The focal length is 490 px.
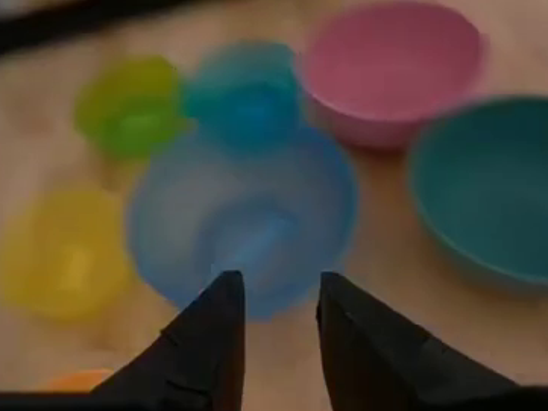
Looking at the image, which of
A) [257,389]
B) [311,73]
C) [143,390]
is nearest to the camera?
[143,390]

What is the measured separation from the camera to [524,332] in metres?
0.35

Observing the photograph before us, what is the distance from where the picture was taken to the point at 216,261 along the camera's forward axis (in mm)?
394

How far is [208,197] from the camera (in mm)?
413

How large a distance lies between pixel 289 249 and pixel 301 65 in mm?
159

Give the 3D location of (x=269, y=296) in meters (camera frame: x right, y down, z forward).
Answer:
(-0.004, 0.068, 0.369)

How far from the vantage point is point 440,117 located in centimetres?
36.8

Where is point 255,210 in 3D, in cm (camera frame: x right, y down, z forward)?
(-1.6, 0.4, 41.1)

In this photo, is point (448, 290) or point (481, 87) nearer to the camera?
point (448, 290)

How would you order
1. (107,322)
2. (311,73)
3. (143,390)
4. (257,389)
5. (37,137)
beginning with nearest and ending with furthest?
1. (143,390)
2. (257,389)
3. (107,322)
4. (311,73)
5. (37,137)

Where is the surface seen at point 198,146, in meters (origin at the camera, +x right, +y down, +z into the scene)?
(-0.064, -0.049, 0.407)

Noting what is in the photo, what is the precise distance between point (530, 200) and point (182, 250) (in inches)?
10.52

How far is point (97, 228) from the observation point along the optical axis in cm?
44.0

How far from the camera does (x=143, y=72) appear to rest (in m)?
0.53

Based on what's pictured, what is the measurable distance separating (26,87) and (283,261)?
16.06 inches

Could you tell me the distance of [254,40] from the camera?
21.96 inches

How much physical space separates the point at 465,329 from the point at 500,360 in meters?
0.03

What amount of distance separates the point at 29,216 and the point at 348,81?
333 millimetres

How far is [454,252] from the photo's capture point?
0.32 metres

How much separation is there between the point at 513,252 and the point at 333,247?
4.99 inches

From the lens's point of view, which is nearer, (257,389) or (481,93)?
(257,389)

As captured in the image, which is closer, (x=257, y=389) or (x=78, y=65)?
(x=257, y=389)

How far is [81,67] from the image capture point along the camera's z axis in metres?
0.58
